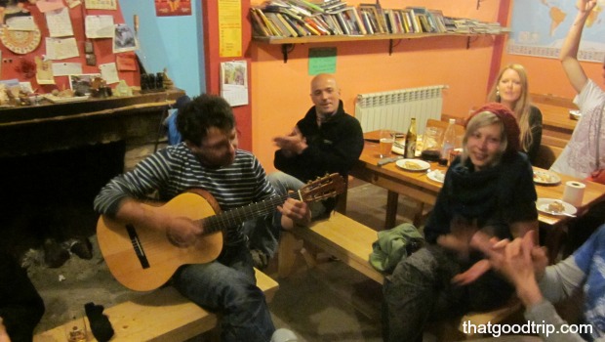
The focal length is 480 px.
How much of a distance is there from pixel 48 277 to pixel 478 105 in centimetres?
442

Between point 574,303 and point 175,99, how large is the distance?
2.34m

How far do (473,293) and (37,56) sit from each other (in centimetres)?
257

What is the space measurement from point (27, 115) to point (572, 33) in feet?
9.97

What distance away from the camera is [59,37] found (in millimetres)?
2725

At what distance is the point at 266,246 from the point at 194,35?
4.90 feet

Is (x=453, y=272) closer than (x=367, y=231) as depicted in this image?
Yes

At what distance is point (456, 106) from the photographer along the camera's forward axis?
4.96 metres

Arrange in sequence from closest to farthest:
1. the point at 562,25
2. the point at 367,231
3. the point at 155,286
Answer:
1. the point at 155,286
2. the point at 367,231
3. the point at 562,25

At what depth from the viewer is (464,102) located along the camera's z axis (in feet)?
16.6

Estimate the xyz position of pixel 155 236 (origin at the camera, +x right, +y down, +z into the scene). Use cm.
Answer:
(-55, 25, 180)

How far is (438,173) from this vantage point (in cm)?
246

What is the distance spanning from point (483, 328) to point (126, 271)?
4.36 ft

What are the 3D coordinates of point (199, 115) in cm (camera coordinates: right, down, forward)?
(-38, -20, 177)

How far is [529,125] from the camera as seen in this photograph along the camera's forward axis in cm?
275

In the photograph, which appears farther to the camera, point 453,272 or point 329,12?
point 329,12

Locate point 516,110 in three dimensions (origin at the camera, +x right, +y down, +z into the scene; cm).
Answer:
(125, -35, 278)

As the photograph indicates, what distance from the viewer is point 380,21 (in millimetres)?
3748

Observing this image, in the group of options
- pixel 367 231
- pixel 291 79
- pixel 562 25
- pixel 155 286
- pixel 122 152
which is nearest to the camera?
pixel 155 286

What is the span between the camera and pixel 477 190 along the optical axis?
1853 millimetres

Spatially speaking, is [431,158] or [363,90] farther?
[363,90]

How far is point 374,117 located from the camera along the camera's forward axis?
4.09 metres

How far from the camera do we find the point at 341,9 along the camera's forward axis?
351 centimetres
